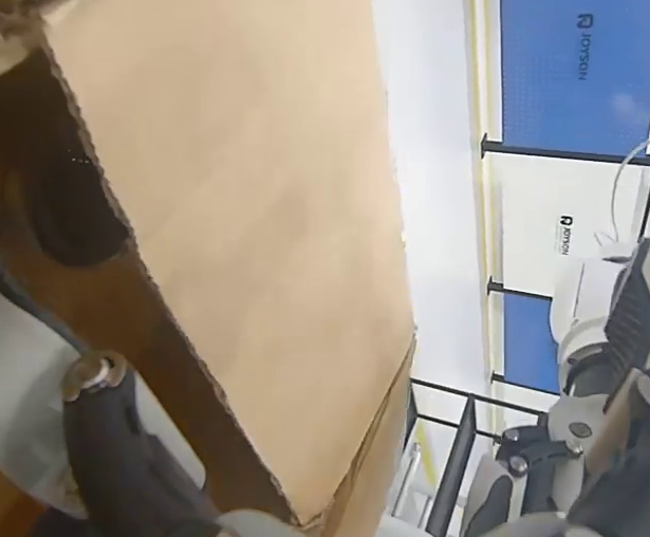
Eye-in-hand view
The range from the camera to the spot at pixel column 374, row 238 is 0.21 meters.
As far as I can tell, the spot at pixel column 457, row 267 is 3.28 meters from the camera.
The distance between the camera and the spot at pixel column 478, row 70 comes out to 2.94 meters.
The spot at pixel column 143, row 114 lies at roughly 0.10 meters from the camera.
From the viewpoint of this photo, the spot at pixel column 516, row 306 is 3.92 meters away.
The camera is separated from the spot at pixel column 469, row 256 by 3.48 meters.
